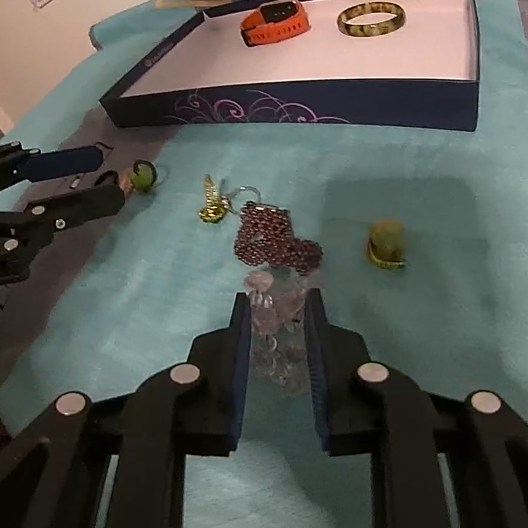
So how far away from us is the small yellow-green trinket at (387,246) in this picture, in centimeters? Leave out the unit. 14.5
What's the actual width across the small yellow-green trinket at (387,246), in centimeters? Leave out the unit. 1.6
Say how far the orange watch at (263,26) is from the small yellow-green trinket at (387,246). Answer in centimeters. Leave out the unit. 25.5
